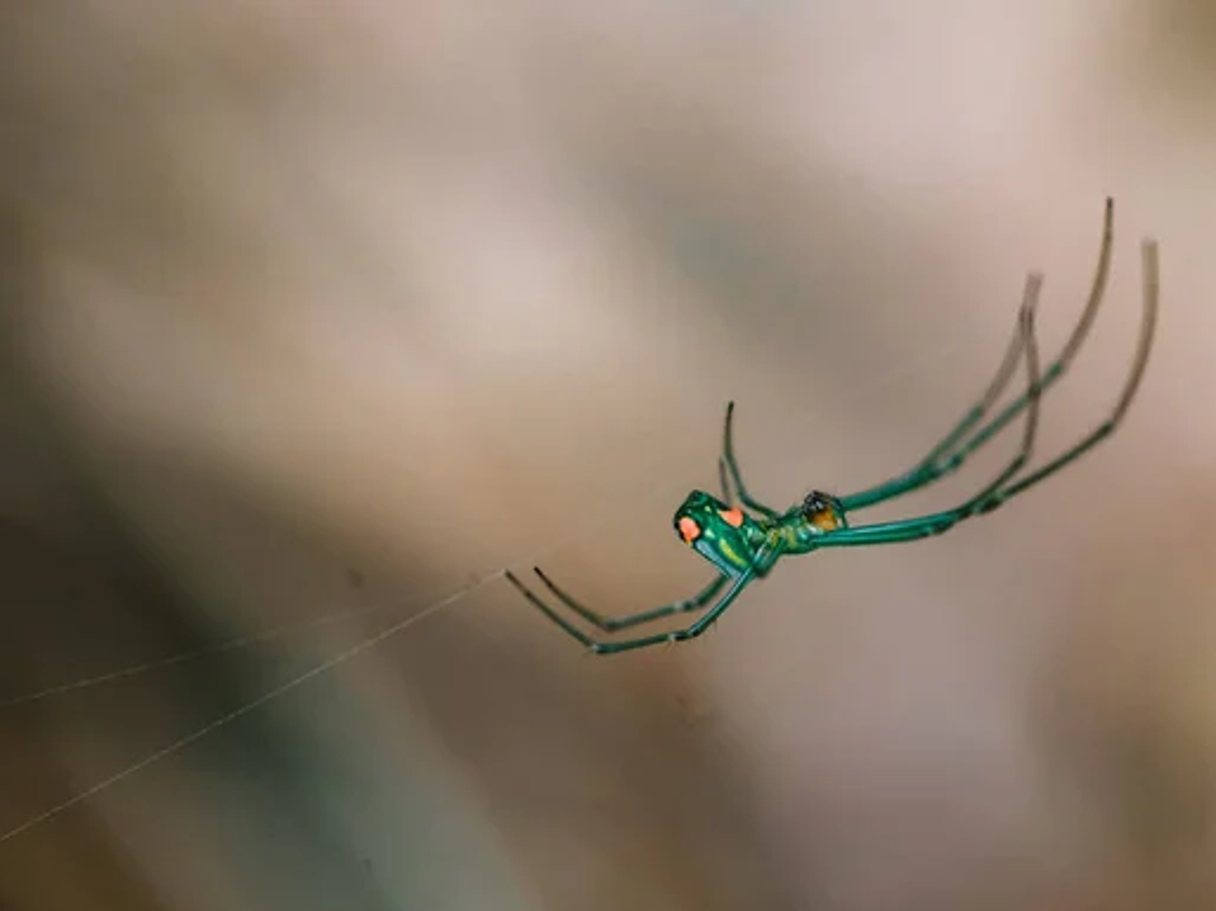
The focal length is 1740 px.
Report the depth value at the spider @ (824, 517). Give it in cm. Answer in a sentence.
That's 6.3 cm.
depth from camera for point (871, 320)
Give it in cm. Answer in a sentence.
It's roughly 7.5 cm from the lens.
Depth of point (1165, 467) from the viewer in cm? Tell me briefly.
About 7.7 cm.
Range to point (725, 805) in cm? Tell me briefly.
Close to 7.6 cm.
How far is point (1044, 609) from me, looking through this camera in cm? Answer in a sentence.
It's about 7.7 cm away.
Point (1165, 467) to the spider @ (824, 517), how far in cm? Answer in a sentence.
The distance is about 2.1 cm.
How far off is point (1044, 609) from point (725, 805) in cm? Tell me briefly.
1.7 cm or so.
